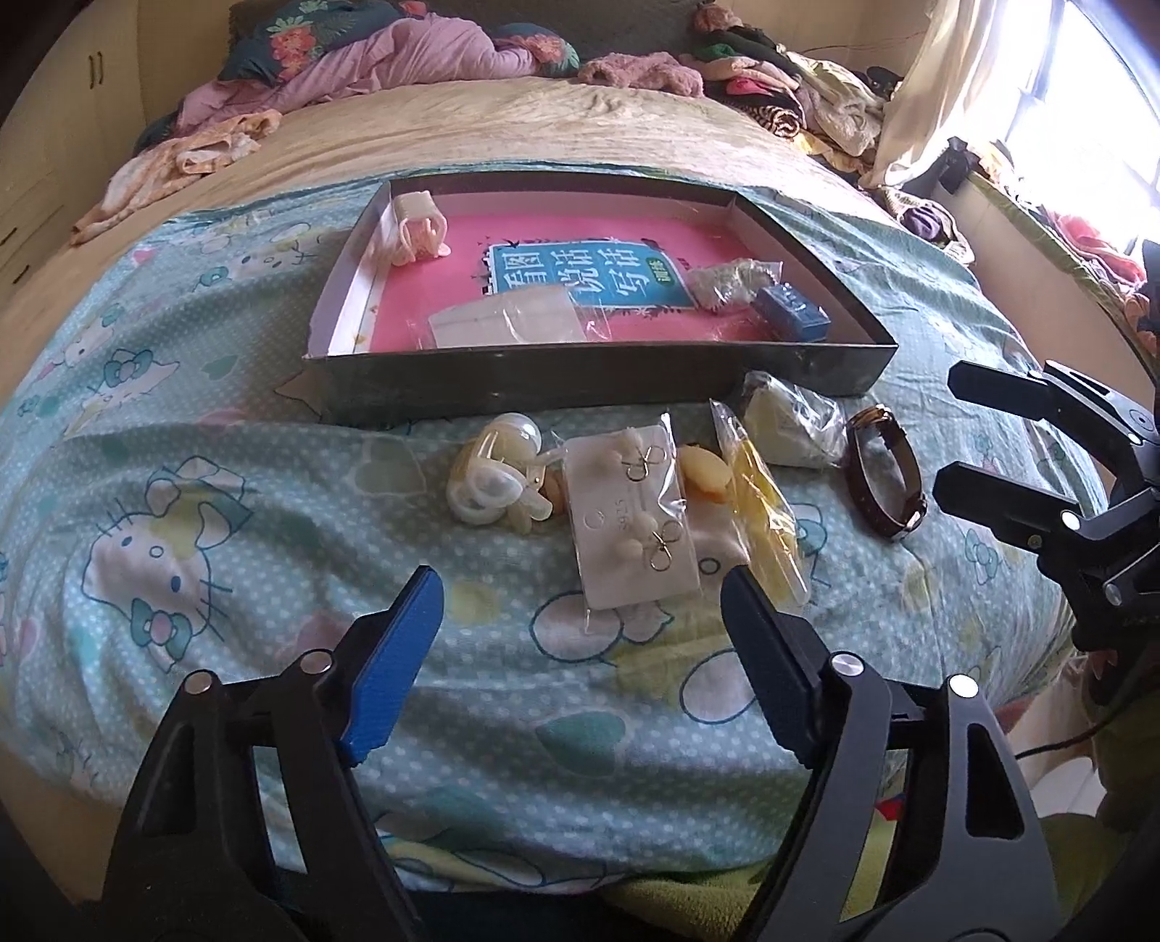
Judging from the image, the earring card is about 0.063 metres long.
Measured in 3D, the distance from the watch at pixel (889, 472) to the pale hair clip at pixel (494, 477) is 0.216 metres.
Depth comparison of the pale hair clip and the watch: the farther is the watch.
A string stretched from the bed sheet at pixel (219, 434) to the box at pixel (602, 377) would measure 0.174 metres.
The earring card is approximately 0.041 metres in width.
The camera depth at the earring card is 0.153 metres.
